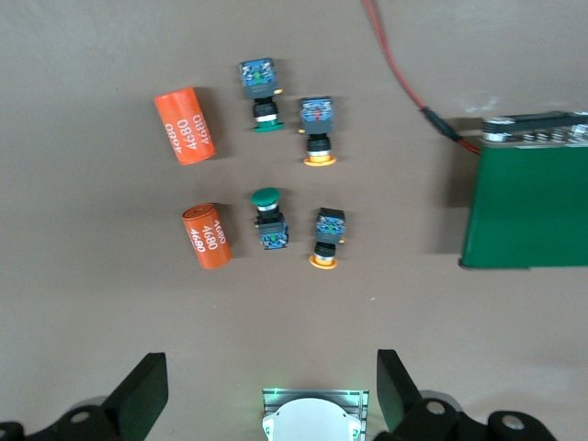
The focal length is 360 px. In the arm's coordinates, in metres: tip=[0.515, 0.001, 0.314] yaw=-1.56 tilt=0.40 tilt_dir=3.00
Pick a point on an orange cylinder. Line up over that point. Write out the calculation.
Orange cylinder: at (178, 107)
Spot straight below the gripper: (303, 153)
Offset right in the picture ≈ -0.137 m
Offset up in the picture ≈ 0.066 m
Picture right, in the arm's axes = (cos(yaw), sin(yaw)) = (cos(-1.56), sin(-1.56)) = (0.011, -1.000)
Picture up, in the arm's axes = (-sin(yaw), cos(yaw)) = (1.000, 0.011)
Move = offset right * picture right + offset up * picture up = -0.137 * (0.011, -1.000) + 0.066 * (1.000, 0.011) = (0.064, 0.138) m
New position = tip + move = (0.515, 0.001) + (0.064, 0.138) = (0.579, 0.139) m
Length of the move = sqrt(0.064^2 + 0.138^2) = 0.152 m
Already lined up (within 0.02 m)? 0.152 >= 0.02, so no
